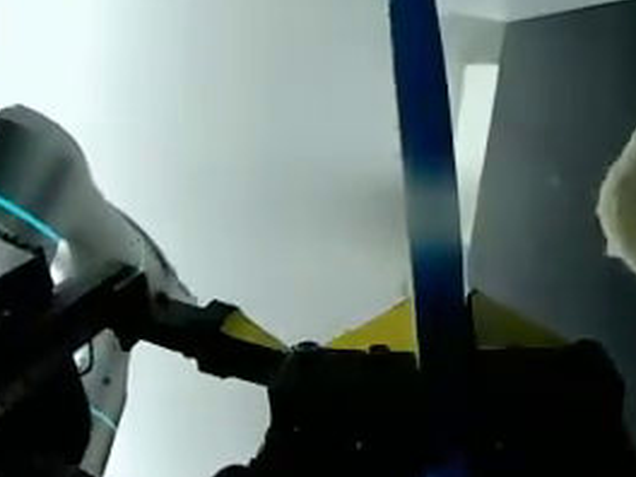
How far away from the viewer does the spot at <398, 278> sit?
167.1 centimeters.
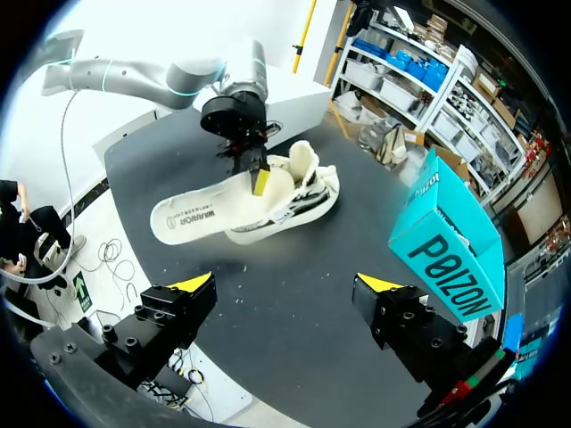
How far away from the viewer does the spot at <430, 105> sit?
129.6 centimeters.
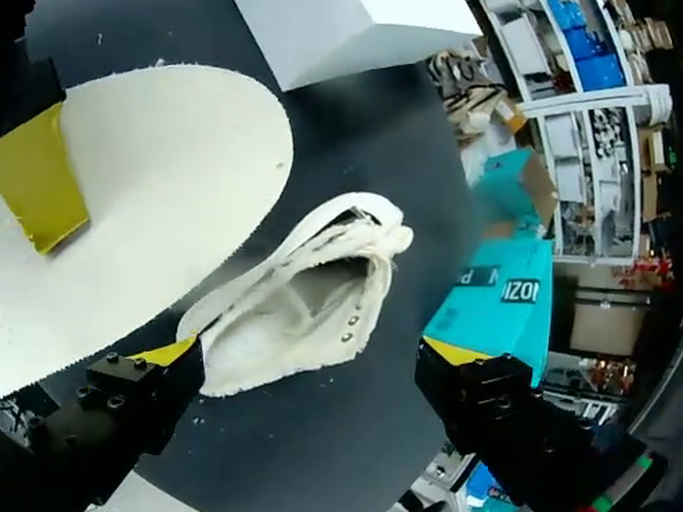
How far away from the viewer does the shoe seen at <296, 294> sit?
26.9 centimeters.
